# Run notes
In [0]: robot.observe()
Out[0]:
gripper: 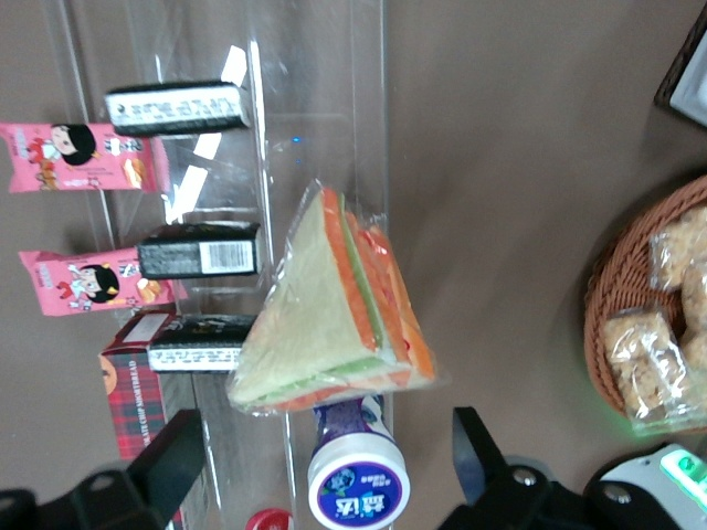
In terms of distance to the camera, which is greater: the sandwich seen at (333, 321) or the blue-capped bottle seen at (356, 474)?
blue-capped bottle
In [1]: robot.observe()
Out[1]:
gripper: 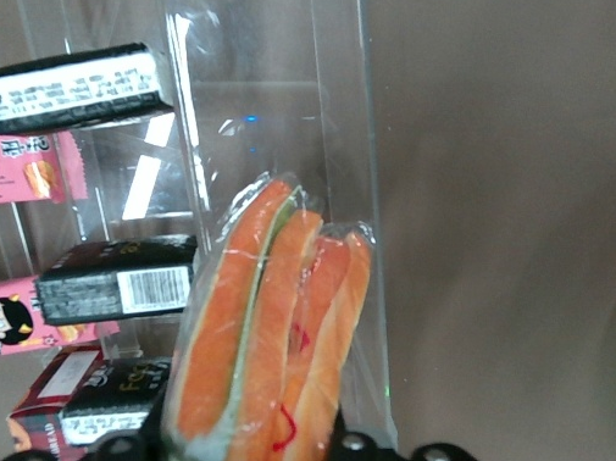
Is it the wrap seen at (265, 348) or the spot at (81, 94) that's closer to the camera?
wrap seen at (265, 348)
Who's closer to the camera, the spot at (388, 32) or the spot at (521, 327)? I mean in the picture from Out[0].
spot at (388, 32)
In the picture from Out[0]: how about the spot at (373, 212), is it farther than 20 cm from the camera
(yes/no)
yes
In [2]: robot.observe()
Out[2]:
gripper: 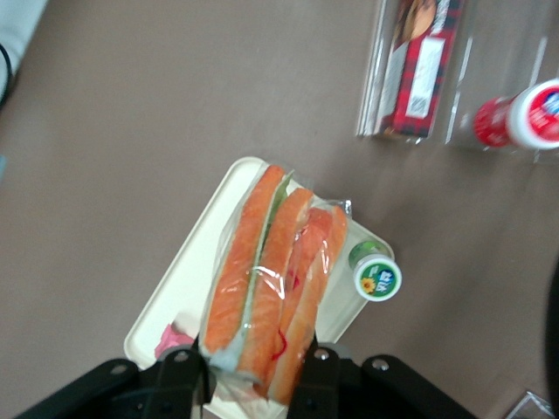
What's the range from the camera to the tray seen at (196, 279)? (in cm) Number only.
50.3
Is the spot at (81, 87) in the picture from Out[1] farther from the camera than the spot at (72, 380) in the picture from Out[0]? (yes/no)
no
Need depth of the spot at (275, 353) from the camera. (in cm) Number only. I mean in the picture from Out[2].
11.0
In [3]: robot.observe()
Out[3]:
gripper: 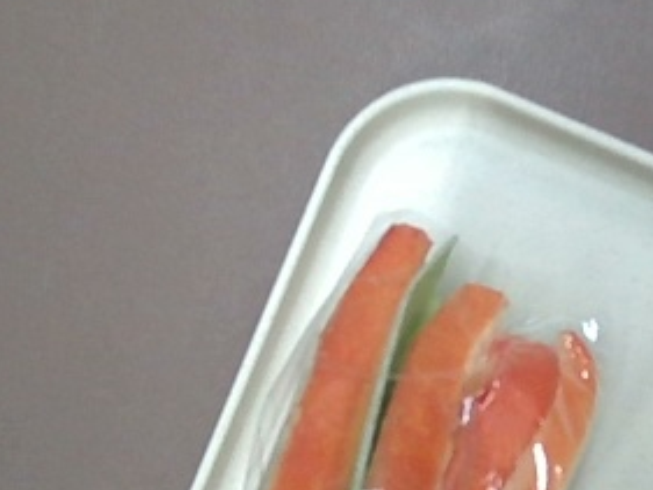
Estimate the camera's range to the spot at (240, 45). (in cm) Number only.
26.2
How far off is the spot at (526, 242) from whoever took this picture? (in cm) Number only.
24.0
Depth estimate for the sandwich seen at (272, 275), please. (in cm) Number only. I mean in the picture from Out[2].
12.3
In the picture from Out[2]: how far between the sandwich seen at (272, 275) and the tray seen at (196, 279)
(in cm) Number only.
40.8
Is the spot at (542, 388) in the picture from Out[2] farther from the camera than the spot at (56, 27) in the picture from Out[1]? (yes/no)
yes
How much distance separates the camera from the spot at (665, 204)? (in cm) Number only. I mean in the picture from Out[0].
39.2
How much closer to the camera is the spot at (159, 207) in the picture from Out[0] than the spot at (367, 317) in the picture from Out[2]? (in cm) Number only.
9.7
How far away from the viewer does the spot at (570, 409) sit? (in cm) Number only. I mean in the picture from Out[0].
51.2
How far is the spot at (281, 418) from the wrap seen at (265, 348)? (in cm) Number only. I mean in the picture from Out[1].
2.0
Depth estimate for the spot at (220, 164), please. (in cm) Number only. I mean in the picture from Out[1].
34.1
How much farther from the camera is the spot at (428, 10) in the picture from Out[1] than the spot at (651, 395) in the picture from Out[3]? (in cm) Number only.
9.3
